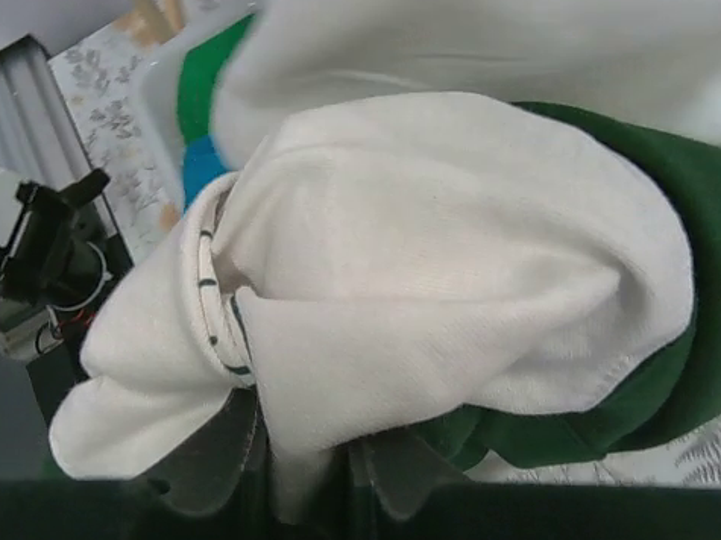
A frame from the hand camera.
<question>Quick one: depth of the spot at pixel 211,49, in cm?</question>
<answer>45.5</answer>
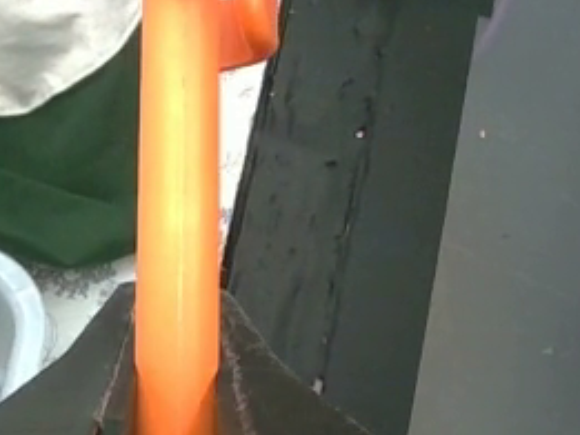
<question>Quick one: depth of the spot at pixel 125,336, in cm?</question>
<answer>11.3</answer>
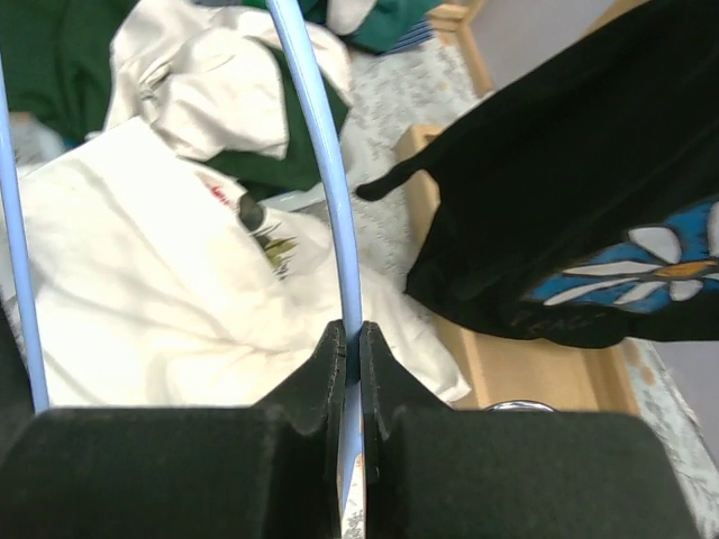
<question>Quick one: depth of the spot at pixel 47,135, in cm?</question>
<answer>33.9</answer>
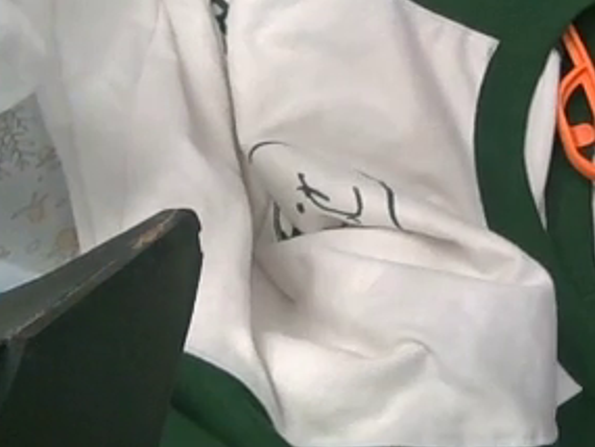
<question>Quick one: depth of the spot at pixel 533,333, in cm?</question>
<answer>28.1</answer>
